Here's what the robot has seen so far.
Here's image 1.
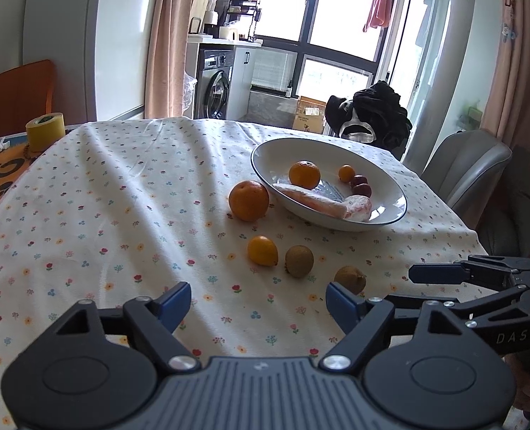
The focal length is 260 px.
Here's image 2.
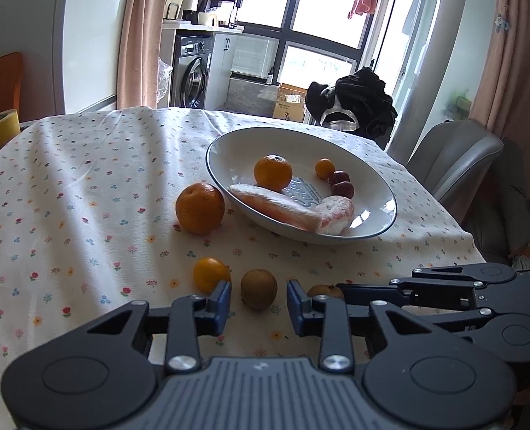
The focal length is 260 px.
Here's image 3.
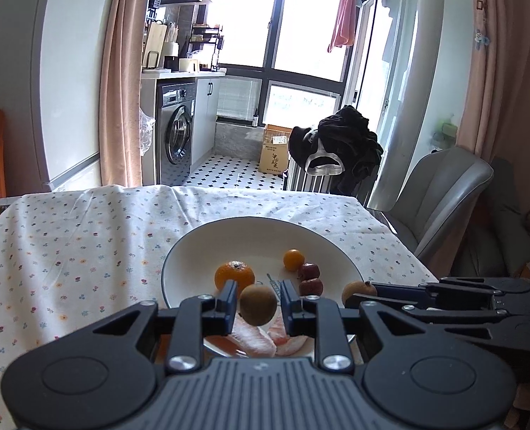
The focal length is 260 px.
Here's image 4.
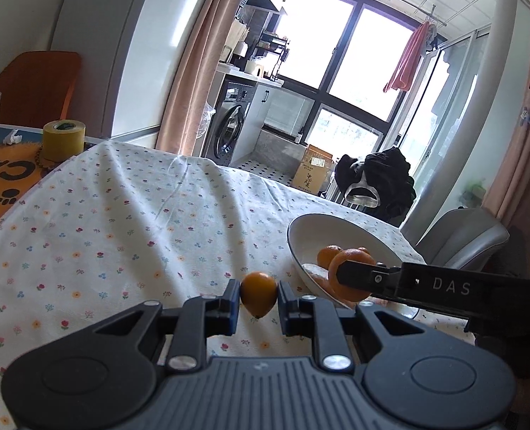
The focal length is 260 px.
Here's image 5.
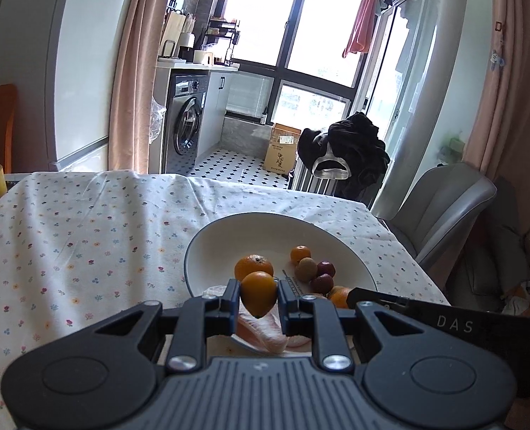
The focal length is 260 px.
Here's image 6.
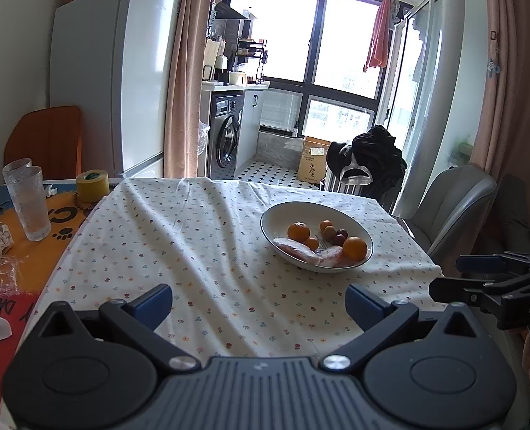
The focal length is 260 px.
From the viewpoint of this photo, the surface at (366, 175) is 131.6 centimeters away.
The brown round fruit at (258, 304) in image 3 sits 13.0 centimeters from the camera.
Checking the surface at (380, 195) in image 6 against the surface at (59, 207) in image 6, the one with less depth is the surface at (59, 207) in image 6.
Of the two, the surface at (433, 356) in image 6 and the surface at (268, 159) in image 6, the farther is the surface at (268, 159) in image 6.
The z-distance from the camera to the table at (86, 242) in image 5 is 26.3 centimeters.
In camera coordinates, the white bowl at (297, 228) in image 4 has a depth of 34.4 centimeters.
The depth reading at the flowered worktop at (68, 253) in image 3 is 26.6 centimeters.
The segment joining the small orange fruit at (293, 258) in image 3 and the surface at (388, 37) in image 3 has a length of 219.6 centimeters.
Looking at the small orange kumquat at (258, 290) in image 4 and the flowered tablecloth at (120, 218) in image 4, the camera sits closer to the small orange kumquat.
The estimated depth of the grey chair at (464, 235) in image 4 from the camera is 96.2 centimeters.
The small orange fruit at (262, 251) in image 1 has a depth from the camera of 22.2 centimeters.
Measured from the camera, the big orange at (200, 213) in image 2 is 20.1 centimeters away.
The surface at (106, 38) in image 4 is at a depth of 63.8 centimeters.
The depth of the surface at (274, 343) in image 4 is 21.6 centimeters.
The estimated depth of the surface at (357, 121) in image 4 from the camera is 258.3 centimeters.
